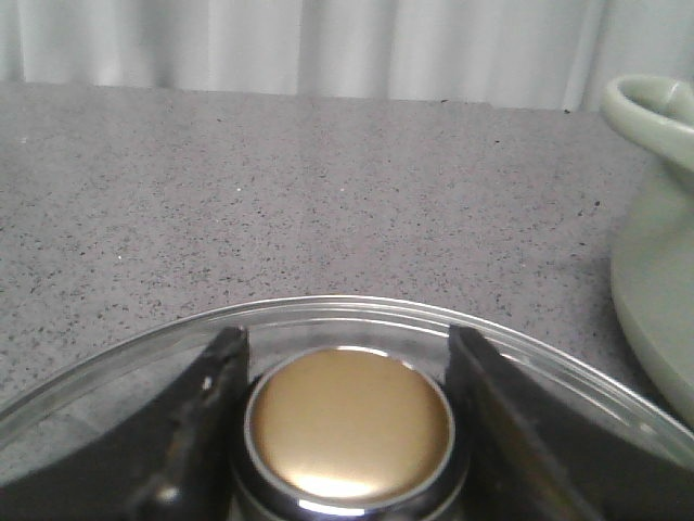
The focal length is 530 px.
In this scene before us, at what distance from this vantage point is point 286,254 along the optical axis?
0.316 m

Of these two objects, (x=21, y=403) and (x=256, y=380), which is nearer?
(x=256, y=380)

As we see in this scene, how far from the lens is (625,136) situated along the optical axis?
0.619ft

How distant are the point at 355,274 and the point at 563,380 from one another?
0.451 ft

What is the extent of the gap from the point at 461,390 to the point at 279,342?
14.3 centimetres

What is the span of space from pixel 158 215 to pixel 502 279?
21.7cm

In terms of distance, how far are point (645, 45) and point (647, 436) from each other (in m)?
0.482

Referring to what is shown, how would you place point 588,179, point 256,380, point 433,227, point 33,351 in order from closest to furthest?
point 256,380 < point 33,351 < point 433,227 < point 588,179

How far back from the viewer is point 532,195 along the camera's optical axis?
0.396 metres

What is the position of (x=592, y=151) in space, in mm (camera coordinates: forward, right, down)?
(473, 215, -77)

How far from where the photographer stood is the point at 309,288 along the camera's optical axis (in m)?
0.290

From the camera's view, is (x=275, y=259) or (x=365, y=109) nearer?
(x=275, y=259)

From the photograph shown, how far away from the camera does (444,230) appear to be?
34.8 cm

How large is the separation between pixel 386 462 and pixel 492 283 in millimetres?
228

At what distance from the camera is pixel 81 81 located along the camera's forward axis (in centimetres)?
55.0

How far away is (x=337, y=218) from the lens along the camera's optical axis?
35.4 cm

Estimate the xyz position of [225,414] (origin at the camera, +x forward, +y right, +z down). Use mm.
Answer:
(89, -20, 29)

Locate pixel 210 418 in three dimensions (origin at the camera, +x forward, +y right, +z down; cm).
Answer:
(8.1, -2.1, 2.7)

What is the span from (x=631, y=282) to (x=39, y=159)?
1.307 feet

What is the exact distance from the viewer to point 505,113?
1.787ft

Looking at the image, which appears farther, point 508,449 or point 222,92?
point 222,92

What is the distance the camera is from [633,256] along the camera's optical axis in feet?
0.763

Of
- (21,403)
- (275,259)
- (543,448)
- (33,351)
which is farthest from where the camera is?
(275,259)
